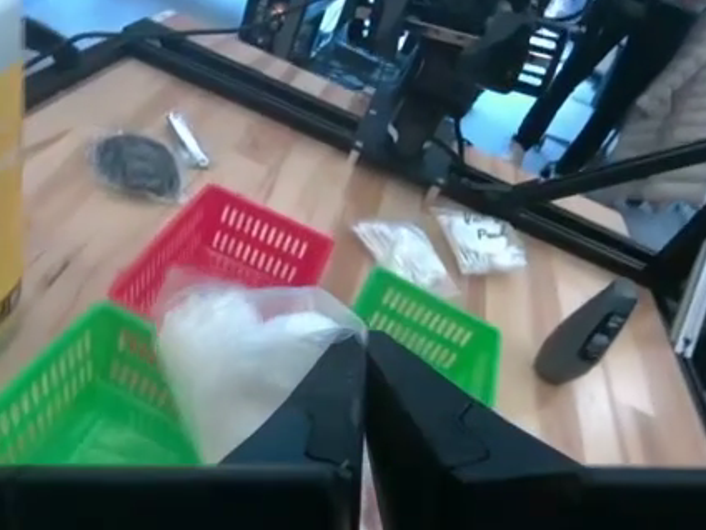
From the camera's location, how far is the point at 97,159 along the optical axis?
1.581 ft

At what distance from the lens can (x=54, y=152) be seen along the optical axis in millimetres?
474

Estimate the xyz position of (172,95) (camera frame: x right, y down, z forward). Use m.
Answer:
(-0.214, -0.200, 0.623)

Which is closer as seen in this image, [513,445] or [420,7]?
[513,445]

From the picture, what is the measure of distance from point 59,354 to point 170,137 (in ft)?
1.107

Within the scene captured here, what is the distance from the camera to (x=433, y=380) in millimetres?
82

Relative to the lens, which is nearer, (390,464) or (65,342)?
(390,464)

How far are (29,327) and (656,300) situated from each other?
2.259ft

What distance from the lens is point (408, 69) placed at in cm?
59.5

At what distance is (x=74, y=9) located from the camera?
2.558m

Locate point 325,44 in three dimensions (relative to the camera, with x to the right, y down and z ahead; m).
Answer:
(-0.150, -1.171, 2.843)

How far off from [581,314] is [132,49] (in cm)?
59.1

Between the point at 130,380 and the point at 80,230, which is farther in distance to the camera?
the point at 80,230

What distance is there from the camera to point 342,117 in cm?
71.0

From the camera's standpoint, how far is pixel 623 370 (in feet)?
1.829

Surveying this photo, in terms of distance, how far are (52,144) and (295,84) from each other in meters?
0.367

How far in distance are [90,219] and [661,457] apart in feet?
1.735

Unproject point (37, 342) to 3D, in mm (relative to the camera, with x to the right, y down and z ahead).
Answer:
(-205, 50, 337)

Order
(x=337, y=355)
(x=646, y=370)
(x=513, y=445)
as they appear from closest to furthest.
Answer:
(x=513, y=445) → (x=337, y=355) → (x=646, y=370)

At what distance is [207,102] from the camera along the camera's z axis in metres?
0.643

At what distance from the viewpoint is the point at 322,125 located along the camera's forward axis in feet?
2.213

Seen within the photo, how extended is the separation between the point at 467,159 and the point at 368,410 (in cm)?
71.8

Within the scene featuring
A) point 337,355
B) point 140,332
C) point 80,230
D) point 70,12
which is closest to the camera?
point 337,355
